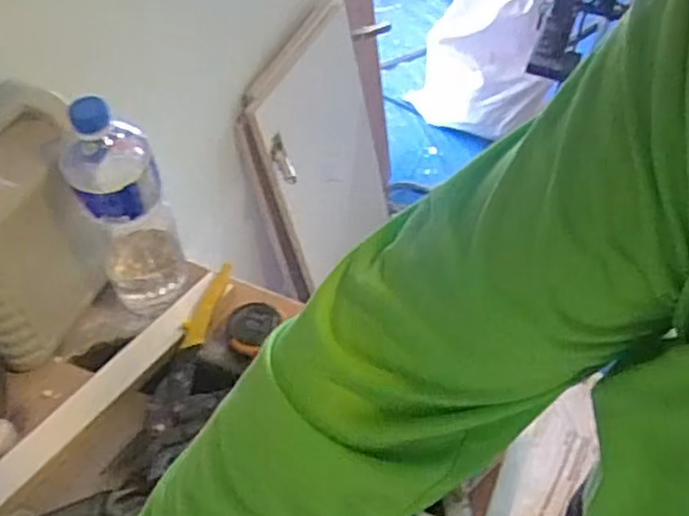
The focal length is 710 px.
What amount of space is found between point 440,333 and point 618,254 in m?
0.080

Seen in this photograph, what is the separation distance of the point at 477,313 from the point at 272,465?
12.0 cm

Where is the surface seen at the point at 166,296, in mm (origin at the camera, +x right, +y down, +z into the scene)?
(-192, 41, 755)

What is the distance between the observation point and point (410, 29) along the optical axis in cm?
231.0

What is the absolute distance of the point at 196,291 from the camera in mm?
745

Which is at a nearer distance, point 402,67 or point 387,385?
point 387,385

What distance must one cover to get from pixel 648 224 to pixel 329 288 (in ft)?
0.482

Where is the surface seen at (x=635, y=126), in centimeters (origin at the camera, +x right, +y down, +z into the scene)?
(9.6, -4.4, 23.8)

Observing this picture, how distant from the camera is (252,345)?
0.701 meters

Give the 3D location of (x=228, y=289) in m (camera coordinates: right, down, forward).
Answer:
(-0.124, 0.033, 0.749)

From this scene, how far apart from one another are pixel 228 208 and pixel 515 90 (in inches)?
34.68

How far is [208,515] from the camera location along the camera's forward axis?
0.331 meters

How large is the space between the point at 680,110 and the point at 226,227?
1316 millimetres

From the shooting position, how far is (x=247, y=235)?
1.514 metres

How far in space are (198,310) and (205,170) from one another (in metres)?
0.729

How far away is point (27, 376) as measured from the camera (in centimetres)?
68.7

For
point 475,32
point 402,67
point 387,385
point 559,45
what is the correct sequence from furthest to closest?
point 402,67 → point 475,32 → point 559,45 → point 387,385

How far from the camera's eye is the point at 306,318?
0.337 m

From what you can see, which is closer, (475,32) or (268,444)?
(268,444)

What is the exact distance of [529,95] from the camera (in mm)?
1866

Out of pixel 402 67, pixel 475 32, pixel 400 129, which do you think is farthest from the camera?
pixel 402 67

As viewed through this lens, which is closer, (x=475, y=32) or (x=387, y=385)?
(x=387, y=385)

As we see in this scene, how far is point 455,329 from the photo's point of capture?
0.294m
